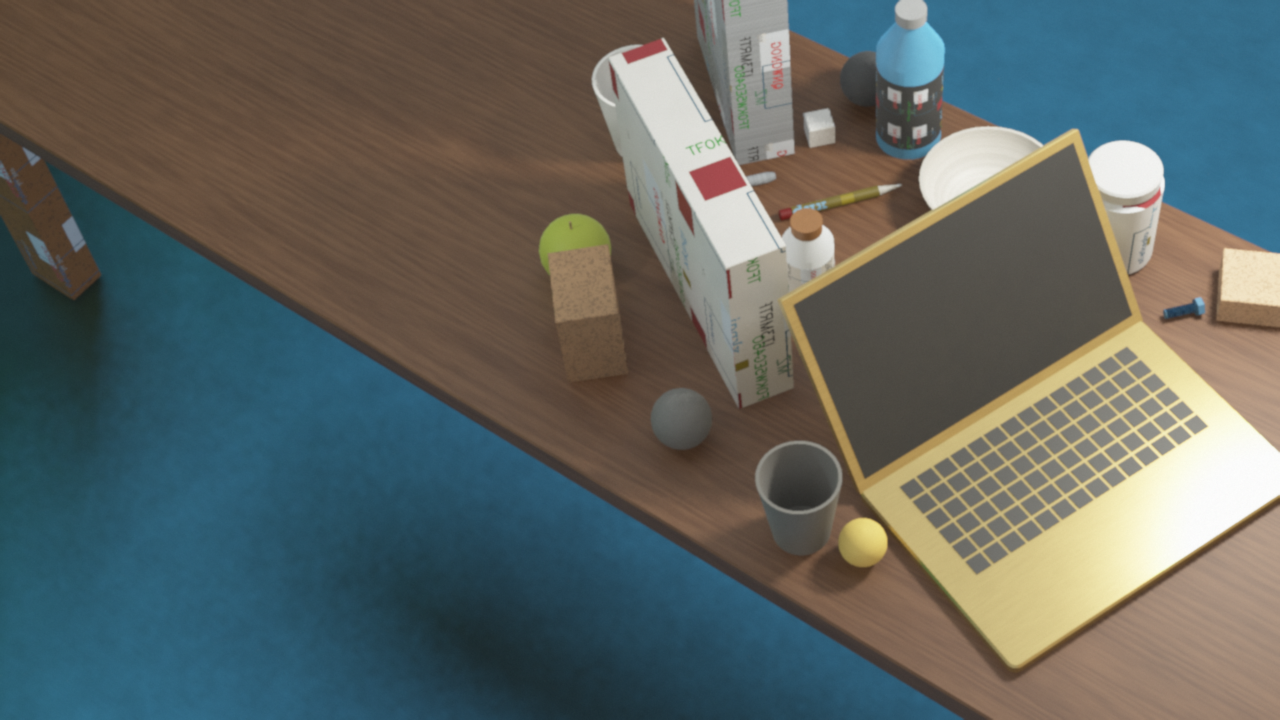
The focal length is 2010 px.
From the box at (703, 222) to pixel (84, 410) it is 143 centimetres.
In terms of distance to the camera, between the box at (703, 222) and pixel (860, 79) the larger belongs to pixel (860, 79).
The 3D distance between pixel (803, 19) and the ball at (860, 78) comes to 118 centimetres.
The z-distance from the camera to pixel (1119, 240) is 189 centimetres.
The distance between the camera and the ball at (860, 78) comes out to 206 centimetres.
